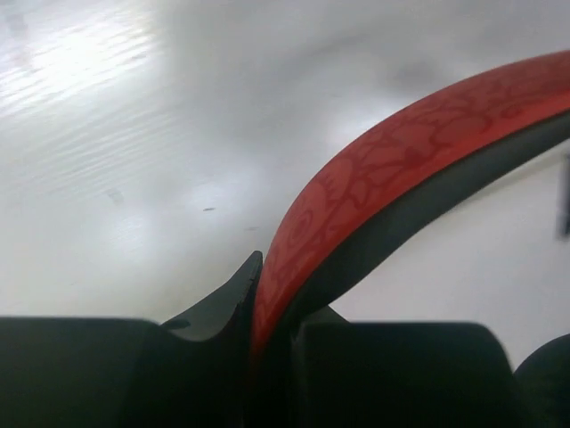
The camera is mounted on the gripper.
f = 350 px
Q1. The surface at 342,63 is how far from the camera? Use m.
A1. Roughly 0.276 metres

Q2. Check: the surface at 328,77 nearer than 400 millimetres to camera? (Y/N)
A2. Y

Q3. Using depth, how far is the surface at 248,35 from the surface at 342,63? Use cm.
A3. Roughly 7.6 centimetres

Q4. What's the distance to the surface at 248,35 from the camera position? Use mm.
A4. Roughly 251 millimetres

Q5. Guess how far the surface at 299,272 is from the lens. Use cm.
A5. Roughly 7.2 centimetres

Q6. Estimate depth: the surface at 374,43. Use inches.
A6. Roughly 10.8 inches

